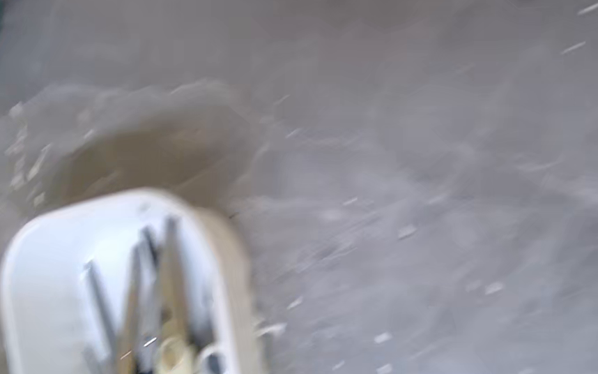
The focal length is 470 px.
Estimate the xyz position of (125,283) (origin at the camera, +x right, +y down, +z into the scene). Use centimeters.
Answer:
(-12.8, 6.7, 32.8)

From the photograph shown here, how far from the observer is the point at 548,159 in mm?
259

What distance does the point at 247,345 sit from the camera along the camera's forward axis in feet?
0.93

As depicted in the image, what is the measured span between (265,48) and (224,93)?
0.119 ft

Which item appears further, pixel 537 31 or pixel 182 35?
pixel 182 35

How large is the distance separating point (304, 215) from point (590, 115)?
14.9 centimetres

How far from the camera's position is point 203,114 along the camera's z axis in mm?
315

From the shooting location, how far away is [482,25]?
0.887 feet

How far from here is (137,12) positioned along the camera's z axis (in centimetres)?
33.3

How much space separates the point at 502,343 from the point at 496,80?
0.13 m

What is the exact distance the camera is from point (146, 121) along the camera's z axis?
328 millimetres

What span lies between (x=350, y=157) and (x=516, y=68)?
0.09 meters

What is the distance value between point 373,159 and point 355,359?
0.364ft

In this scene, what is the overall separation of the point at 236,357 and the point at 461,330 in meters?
0.12

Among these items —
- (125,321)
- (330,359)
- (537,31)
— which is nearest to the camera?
(537,31)

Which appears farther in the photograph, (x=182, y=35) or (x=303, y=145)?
(x=182, y=35)

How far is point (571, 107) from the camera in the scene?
10.12 inches

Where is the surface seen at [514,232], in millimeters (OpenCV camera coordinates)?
(111, 24, 260)

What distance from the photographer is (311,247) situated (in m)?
0.29

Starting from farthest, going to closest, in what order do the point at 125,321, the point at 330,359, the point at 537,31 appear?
the point at 125,321
the point at 330,359
the point at 537,31

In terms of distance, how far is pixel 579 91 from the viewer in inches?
10.10

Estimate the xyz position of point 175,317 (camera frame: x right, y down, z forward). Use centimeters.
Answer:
(-8.0, 7.9, 29.0)

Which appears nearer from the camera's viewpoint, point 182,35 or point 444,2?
point 444,2
